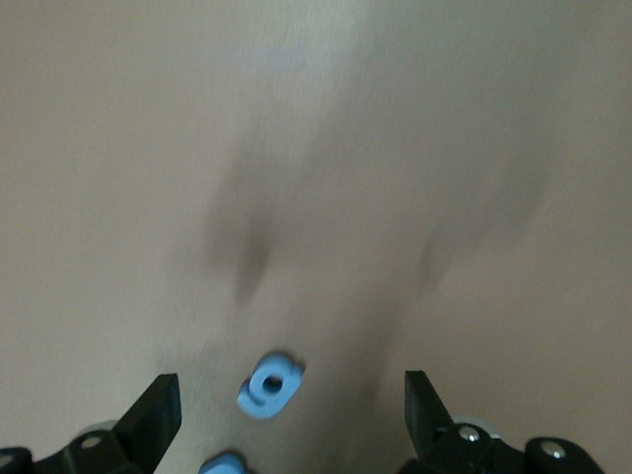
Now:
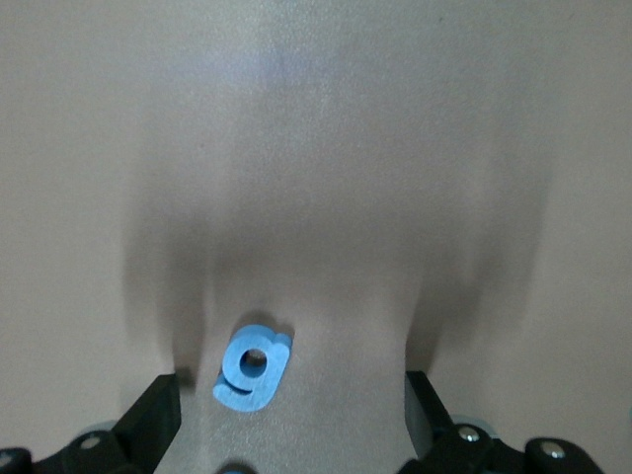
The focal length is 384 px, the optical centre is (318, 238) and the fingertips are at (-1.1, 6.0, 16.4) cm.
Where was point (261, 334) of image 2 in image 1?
[282, 364]
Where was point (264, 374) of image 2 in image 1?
[278, 393]
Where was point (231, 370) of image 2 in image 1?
[255, 387]
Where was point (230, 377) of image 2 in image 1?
[253, 391]
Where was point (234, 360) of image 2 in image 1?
[259, 381]
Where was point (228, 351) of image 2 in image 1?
[256, 373]
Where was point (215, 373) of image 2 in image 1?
[238, 385]
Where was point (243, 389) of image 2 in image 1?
[260, 402]
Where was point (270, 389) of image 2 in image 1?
[280, 404]
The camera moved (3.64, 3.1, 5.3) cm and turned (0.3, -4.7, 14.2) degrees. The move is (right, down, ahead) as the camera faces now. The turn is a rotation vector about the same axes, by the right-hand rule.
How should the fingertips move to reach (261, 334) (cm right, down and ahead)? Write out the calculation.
Same point in image 1: (282, 364)
Lens distortion: small
Without the rotation = (282, 364) rotated by (-0.3, 4.7, -14.2) degrees = (345, 367)
Parallax in x = 345 − 261 = 84 px
Pixels from centre = 345 − 318 = 27 px
Depth = (focal length × move right − pixels from centre × move ahead) / parallax = (384 × 3.64 − 27 × 5.3) / 84 = (1397.76 − 143.1) / 84 = 1254.66 / 84 = 14.9 cm
Right of the camera = (x − centre x) × depth / focal length = (261 − 318) × 14.9 / 384 = -2.2 cm
Down from the camera = (y − centre y) × depth / focal length = (334 − 238) × 14.9 / 384 = 3.7 cm
Offset = (right, down, depth) − fingertips = (-2.2, 3.7, 14.9) − (-1.1, 6.0, 16.4) = (-1.1, -2.3, -1.5) cm
Between the fingers? no
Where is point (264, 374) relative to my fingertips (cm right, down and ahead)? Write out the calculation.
Same point in image 1: (278, 393)
Lens distortion: small
Without the rotation = (278, 393) rotated by (-0.3, 4.7, -14.2) degrees = (349, 396)
Parallax in x = 349 − 264 = 85 px
Pixels from centre = 349 − 318 = 31 px
Depth = (focal length × move right − pixels from centre × move ahead) / parallax = (384 × 3.64 − 31 × 5.3) / 85 = (1397.76 − 164.3) / 85 = 1233.46 / 85 = 14.5 cm
Right of the camera = (x − centre x) × depth / focal length = (264 − 318) × 14.5 / 384 = -2.0 cm
Down from the camera = (y − centre y) × depth / focal length = (374 − 238) × 14.5 / 384 = 5.1 cm
Offset = (right, down, depth) − fingertips = (-2.0, 5.1, 14.5) − (-1.1, 6.0, 16.4) = (-0.9, -0.9, -1.9) cm
Between the fingers? yes
